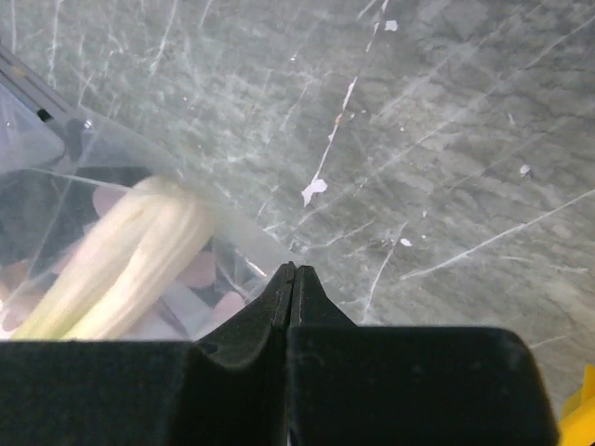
Which one is farther, camera-wise: the surface at (329, 263) or the surface at (553, 361)?
Answer: The surface at (329, 263).
Looking at this photo, is the surface at (570, 383) or the surface at (59, 241) farther from where the picture was taken?
Answer: The surface at (59, 241).
Quick one: the surface at (172, 71) or the surface at (508, 212), which is farther out from the camera?
Answer: The surface at (172, 71).
Is distance camera to the surface at (110, 236) smaller than 12 inches? (Y/N)
Answer: Y.
